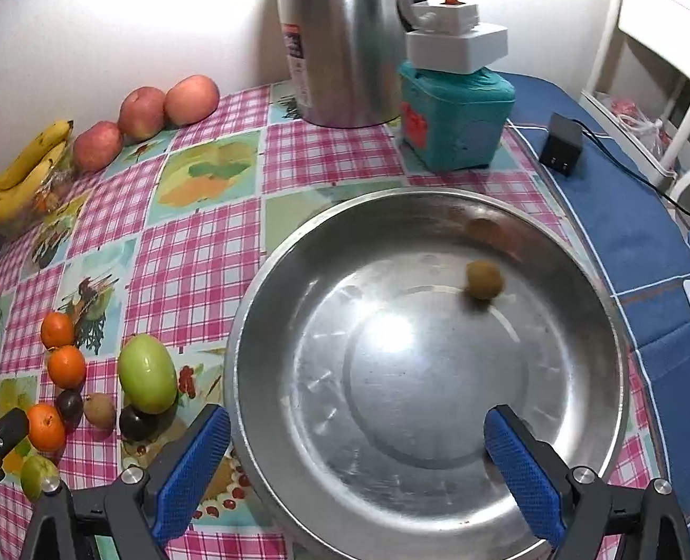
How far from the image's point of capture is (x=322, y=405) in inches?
6.74

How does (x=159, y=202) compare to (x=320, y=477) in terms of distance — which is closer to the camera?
(x=320, y=477)

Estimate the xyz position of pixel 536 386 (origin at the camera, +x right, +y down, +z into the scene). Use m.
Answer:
(0.117, 0.062, 0.164)

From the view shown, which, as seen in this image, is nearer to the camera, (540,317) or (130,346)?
(130,346)

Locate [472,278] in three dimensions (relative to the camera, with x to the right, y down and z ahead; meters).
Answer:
(0.076, -0.002, 0.185)

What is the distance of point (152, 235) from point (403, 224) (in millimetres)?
218

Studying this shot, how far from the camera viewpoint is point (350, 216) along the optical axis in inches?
8.03

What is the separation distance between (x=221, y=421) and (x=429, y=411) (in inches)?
4.52

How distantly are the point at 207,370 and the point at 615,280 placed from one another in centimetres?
31.5

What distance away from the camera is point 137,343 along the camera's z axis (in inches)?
6.51

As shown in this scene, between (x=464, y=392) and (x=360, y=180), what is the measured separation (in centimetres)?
18.2

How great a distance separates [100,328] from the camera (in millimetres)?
212

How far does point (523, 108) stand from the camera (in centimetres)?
32.8

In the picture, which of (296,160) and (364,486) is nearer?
(364,486)

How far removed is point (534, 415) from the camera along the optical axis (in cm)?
15.5

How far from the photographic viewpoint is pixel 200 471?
0.257 ft

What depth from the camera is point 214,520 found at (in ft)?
0.454

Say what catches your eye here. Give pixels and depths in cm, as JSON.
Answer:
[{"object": "steel pan", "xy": [594, 303], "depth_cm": 15.8}]
